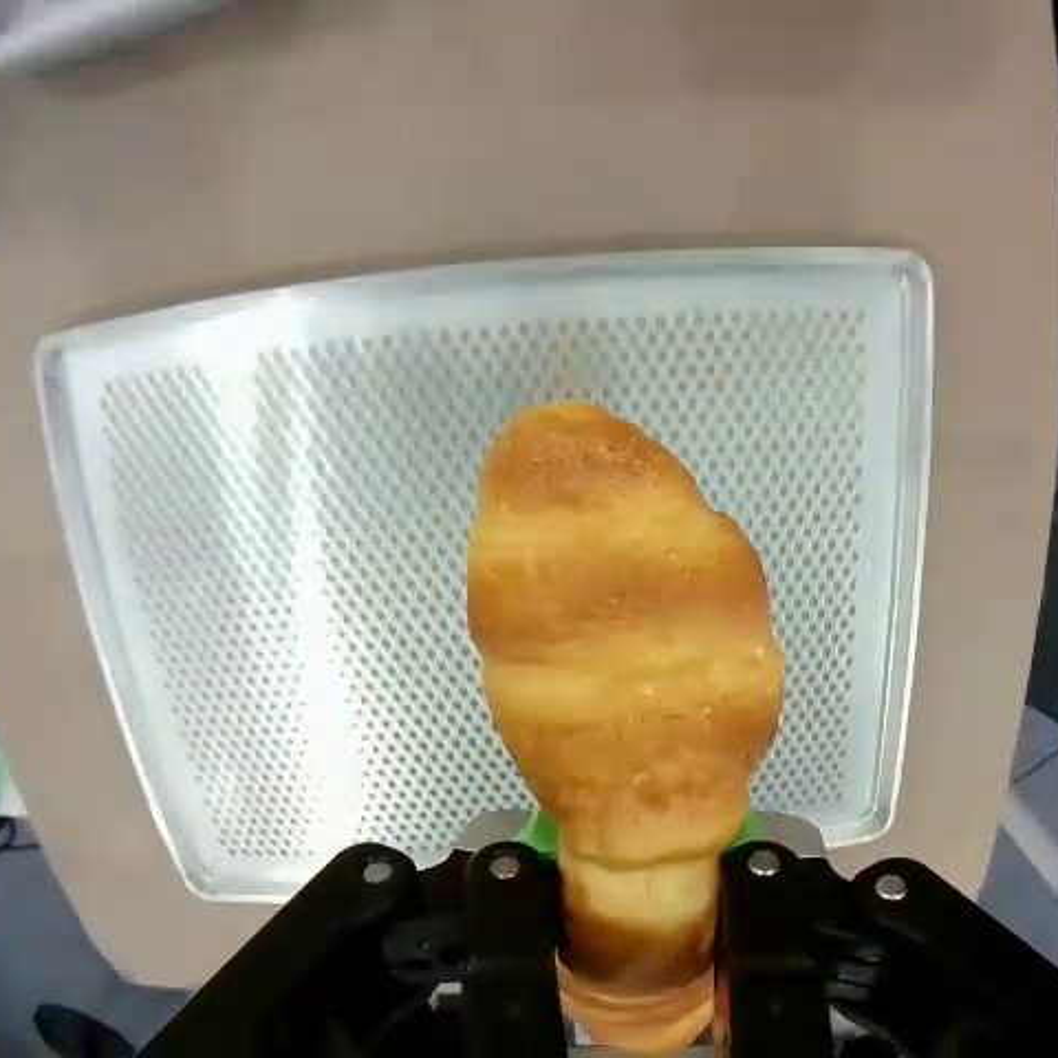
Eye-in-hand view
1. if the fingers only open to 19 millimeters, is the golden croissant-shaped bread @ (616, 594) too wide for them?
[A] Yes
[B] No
[A] Yes
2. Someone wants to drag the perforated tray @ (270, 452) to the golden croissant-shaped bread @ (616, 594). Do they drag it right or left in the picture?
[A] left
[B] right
[B] right
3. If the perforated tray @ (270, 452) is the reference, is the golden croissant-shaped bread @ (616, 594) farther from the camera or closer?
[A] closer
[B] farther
[A] closer
